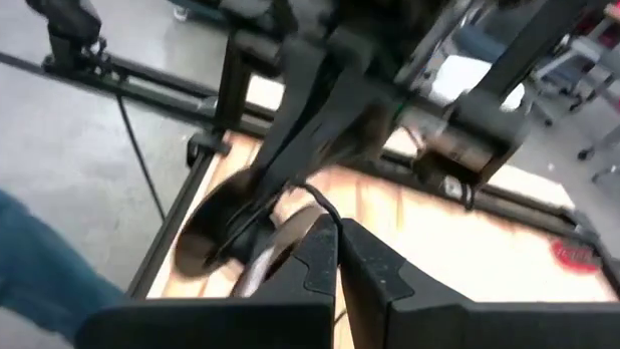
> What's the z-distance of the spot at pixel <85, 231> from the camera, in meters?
About 1.079 meters.
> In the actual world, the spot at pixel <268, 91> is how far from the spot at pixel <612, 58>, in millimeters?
About 3690 millimeters.
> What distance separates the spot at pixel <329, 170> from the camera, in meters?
About 0.541 meters.
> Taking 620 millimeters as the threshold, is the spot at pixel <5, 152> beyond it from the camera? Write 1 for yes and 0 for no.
1
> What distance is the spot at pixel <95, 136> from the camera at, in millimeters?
About 1341 millimeters.
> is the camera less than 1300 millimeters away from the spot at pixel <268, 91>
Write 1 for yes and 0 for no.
1
